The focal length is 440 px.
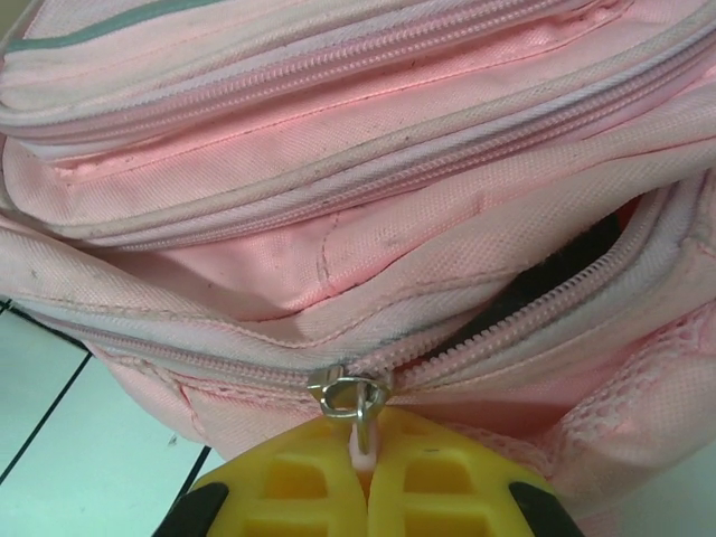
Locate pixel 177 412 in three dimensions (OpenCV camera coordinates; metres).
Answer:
(-0.047, 0.036, 0.115)

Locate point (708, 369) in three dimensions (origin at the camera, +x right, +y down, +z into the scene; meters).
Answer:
(0.065, 0.018, 0.081)

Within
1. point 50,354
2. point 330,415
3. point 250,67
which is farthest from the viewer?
point 50,354

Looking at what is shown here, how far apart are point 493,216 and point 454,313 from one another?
0.019m

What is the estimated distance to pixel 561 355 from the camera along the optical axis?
0.084 m

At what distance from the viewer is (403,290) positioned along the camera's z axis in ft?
0.273

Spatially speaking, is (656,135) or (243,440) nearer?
(656,135)

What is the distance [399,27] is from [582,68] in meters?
0.038

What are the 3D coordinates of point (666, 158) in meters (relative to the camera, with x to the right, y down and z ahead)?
(0.056, -0.021, 0.079)

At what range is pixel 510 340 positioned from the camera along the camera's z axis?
0.081m

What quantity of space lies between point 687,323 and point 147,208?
4.86 inches

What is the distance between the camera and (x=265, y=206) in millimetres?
103

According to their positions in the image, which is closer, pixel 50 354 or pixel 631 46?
pixel 631 46

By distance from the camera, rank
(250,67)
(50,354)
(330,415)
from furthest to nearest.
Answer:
1. (50,354)
2. (250,67)
3. (330,415)

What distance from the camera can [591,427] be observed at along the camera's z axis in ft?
0.297

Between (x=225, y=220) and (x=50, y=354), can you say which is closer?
(x=225, y=220)

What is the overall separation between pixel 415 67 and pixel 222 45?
46 millimetres

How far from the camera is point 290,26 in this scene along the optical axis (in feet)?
0.321

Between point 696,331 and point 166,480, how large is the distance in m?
0.189

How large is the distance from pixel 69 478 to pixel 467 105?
0.225 meters

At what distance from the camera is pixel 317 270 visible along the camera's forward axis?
3.85 inches

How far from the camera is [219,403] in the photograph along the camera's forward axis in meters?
0.103

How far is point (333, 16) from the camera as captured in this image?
3.76 inches
